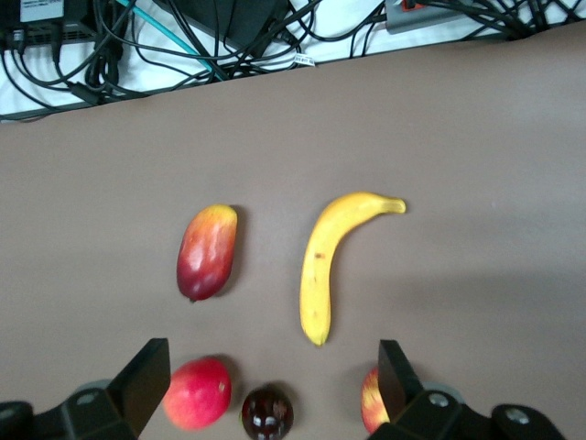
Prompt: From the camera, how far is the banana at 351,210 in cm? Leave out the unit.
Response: 39.4

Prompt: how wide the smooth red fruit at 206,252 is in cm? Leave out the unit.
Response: 6.0

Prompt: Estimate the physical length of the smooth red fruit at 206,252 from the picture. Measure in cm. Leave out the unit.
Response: 11.4

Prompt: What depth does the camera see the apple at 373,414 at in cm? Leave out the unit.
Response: 35.2

